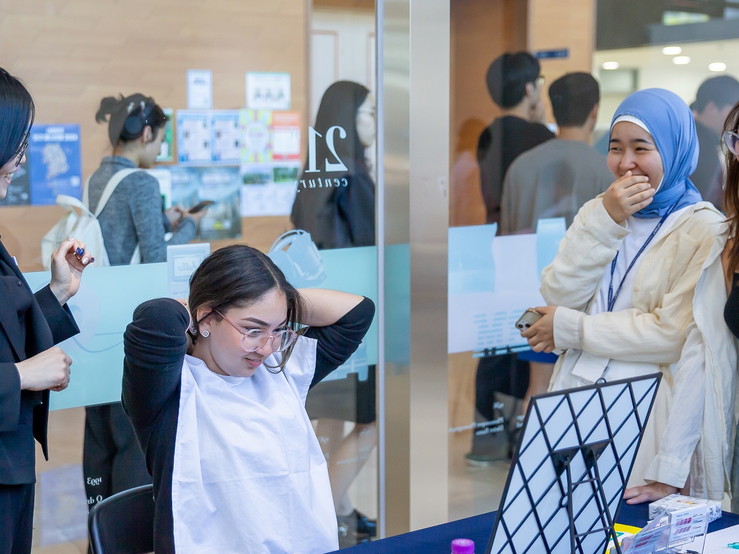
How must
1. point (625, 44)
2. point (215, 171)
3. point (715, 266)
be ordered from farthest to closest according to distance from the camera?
point (625, 44)
point (215, 171)
point (715, 266)

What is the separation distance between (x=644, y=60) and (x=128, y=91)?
2.43 m

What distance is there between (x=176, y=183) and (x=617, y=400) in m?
1.70

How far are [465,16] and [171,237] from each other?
1412 millimetres

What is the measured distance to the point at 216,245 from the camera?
3002mm

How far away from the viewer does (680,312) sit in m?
2.59

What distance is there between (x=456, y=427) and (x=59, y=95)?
74.9 inches

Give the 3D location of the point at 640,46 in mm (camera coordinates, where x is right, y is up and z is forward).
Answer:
(1153, 985, 4296)

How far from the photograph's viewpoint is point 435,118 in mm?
3414

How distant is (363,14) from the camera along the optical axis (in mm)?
3295

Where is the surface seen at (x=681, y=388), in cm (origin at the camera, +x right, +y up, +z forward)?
(77, -28, 248)

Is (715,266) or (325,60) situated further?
(325,60)

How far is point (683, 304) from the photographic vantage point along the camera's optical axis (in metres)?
2.59

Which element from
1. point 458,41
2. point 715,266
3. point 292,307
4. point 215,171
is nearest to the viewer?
point 292,307

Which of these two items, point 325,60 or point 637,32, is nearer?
point 325,60

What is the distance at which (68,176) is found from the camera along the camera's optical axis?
273 centimetres

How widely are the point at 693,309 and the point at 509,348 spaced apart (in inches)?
53.2

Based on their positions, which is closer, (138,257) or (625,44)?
(138,257)

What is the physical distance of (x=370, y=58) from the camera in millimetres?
3310

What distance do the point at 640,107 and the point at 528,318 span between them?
65 cm

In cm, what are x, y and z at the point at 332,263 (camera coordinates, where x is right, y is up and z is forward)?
(-12, 4, 328)

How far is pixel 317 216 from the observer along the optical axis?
3.23m

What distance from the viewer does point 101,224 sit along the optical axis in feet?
9.13
